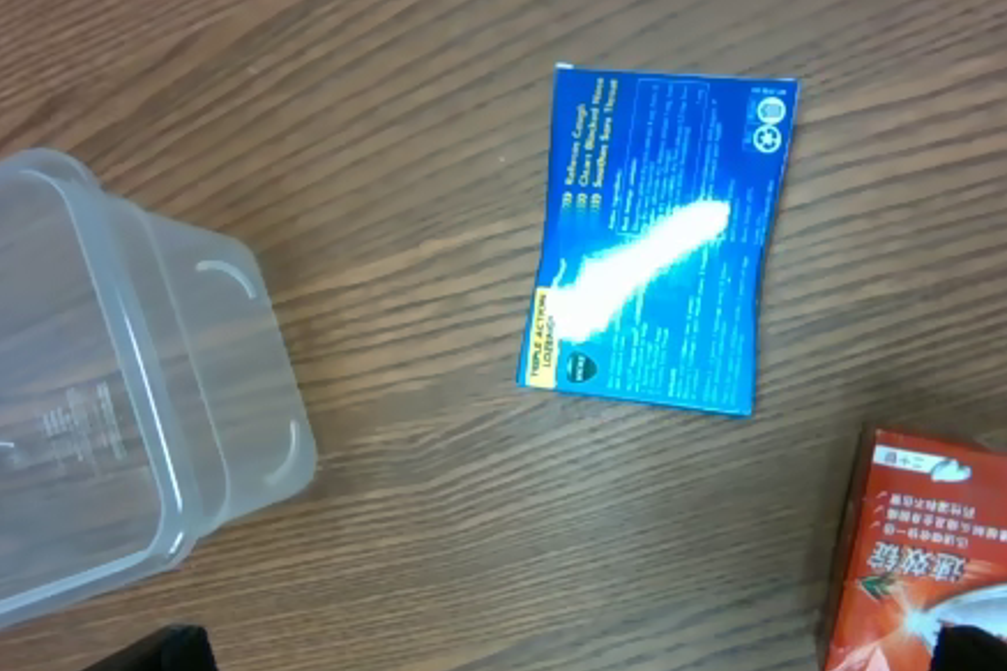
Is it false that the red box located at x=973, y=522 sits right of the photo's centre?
No.

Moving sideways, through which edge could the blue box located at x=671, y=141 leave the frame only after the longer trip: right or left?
Left.

